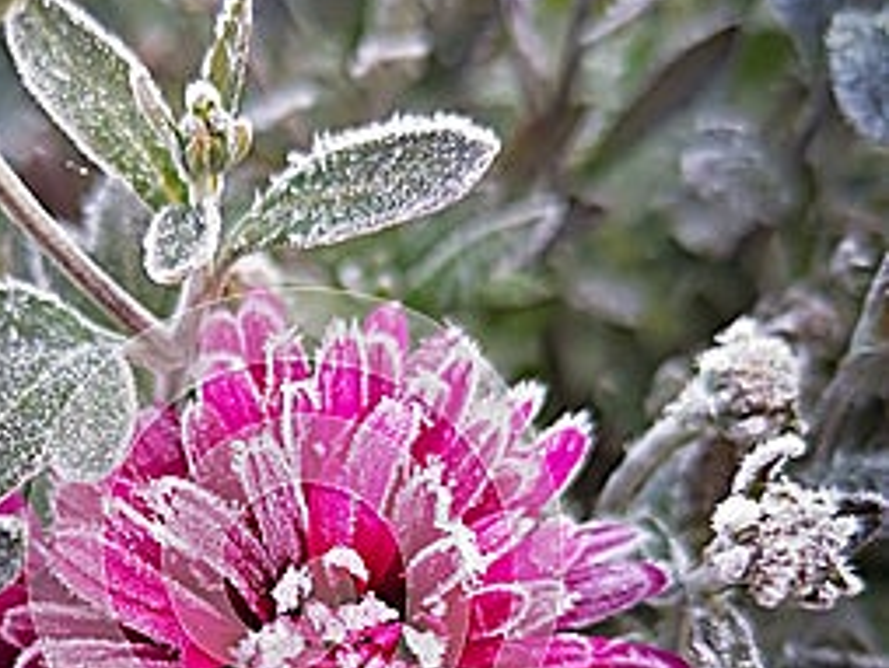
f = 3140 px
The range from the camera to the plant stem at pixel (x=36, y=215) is 21.0 centimetres.
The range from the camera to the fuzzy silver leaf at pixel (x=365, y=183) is 21.6 centimetres.
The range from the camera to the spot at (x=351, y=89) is 30.8 centimetres.
